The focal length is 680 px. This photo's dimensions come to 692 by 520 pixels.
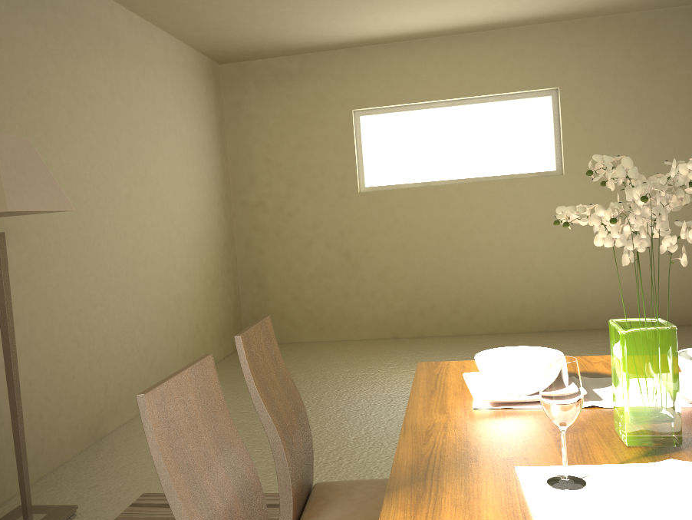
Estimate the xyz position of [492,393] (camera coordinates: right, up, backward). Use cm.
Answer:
(40, -36, -185)

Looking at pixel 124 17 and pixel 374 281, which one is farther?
pixel 374 281

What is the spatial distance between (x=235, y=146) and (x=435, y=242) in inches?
91.8

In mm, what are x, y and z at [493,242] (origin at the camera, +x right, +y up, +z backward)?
(1473, 176, -6829)

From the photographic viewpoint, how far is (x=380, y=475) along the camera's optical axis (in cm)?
342

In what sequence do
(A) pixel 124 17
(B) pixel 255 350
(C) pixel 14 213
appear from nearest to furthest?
(B) pixel 255 350 < (C) pixel 14 213 < (A) pixel 124 17

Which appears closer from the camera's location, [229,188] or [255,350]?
[255,350]

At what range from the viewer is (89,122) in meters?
4.46

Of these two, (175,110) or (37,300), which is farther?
(175,110)

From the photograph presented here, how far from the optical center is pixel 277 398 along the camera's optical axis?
1.95 meters

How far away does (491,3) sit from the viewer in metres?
5.78

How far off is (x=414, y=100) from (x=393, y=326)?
230 cm

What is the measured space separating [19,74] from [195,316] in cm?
278

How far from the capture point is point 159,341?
5.28m

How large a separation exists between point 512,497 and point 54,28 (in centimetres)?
402

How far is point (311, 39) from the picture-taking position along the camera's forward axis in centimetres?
645

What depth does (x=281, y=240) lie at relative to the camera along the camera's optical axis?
717cm

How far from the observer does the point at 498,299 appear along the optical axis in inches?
270

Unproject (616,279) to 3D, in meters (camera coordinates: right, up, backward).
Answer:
(2.62, -0.19, -6.67)

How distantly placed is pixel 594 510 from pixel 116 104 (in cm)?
451

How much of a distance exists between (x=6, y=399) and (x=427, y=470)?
2.85 meters

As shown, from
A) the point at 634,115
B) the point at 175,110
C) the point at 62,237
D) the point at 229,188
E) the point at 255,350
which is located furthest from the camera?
the point at 229,188

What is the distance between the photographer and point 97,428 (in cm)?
432
